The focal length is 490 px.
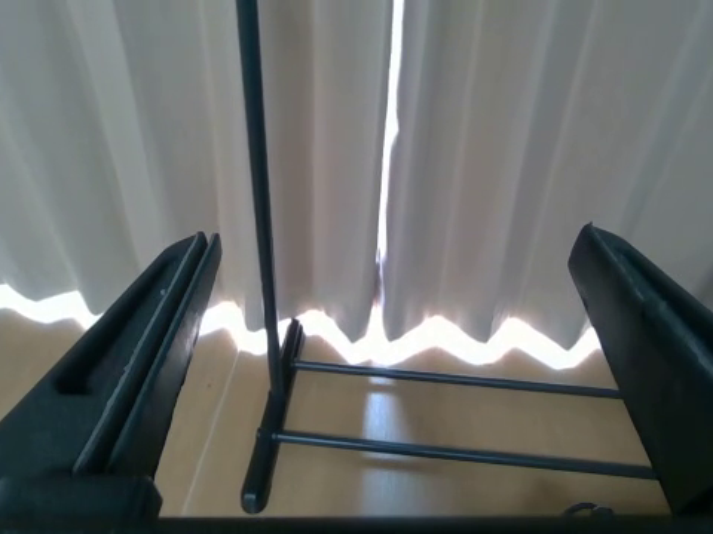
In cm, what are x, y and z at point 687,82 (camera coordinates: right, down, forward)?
(46.1, -25.8, 67.7)

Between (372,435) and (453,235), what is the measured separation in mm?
393

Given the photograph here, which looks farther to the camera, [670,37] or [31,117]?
[31,117]

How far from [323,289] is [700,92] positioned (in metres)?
0.714

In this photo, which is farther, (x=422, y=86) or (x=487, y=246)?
(x=487, y=246)

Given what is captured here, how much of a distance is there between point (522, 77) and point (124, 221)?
2.506 ft

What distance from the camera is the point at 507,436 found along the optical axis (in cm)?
88.6

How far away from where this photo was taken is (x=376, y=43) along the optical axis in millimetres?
674

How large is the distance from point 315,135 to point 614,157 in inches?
18.84

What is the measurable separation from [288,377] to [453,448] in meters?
0.331

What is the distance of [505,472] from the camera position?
2.735 feet

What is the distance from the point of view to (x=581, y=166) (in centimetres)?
78.6

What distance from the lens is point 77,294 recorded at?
1.068 metres

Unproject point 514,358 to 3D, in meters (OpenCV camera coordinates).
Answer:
(0.327, 0.188, 1.013)

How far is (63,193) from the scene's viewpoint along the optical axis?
0.897 meters

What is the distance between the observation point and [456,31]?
0.675m

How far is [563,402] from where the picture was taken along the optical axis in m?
0.939

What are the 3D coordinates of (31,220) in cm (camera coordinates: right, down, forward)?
(-63.1, -9.1, 94.9)

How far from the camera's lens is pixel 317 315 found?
106.4cm

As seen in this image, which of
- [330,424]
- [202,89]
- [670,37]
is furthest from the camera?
[330,424]

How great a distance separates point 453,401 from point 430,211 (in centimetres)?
37.1

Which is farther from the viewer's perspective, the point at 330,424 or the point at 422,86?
the point at 330,424

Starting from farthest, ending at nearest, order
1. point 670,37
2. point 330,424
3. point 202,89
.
1. point 330,424
2. point 202,89
3. point 670,37
